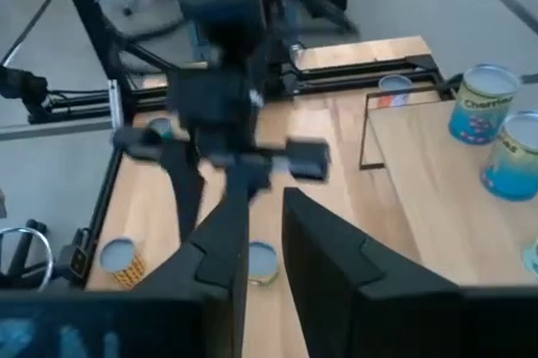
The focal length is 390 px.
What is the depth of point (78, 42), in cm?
313.6
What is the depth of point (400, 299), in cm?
4.9
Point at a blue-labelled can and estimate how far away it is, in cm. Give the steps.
Location: (490, 83)
Endpoints: (463, 140), (498, 66)
Size in pixels = √((498 − 463)² + (140 − 66)²) = 82 px
Actual size ≈ 11.3 cm
Depth = focal length × actual size ÷ size in pixels = 390 × 11.3 ÷ 82 = 53.7 cm
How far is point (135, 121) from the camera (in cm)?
97.4
